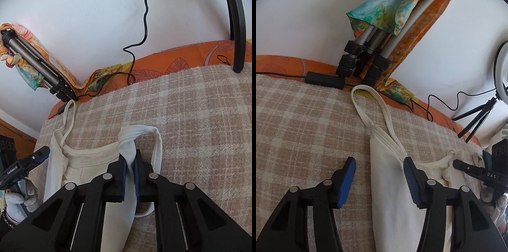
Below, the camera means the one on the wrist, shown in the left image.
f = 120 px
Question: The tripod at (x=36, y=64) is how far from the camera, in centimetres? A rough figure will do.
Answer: 20 cm.

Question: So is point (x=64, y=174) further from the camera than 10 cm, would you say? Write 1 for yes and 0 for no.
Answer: 1

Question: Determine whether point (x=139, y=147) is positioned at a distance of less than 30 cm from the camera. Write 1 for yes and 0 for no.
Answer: 1

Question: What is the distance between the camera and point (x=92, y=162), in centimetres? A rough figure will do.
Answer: 16 cm.

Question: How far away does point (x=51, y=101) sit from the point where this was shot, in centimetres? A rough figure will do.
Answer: 44 cm.

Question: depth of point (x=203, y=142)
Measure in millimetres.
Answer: 90 mm.

